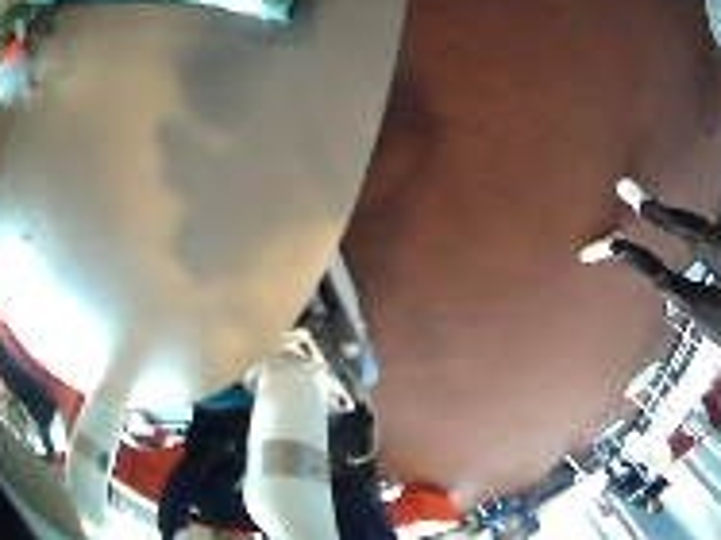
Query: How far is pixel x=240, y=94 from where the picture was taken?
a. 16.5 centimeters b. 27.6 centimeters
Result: a
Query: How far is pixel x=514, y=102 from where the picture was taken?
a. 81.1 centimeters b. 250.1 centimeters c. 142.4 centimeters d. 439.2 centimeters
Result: a
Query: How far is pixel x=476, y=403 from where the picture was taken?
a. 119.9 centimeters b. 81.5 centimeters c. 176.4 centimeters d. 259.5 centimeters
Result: c
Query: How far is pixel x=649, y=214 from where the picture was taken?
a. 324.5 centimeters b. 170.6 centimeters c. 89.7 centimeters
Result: c
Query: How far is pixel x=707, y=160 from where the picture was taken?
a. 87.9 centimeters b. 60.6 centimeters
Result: a
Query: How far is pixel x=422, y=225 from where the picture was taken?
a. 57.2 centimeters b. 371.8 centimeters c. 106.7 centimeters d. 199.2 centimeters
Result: c
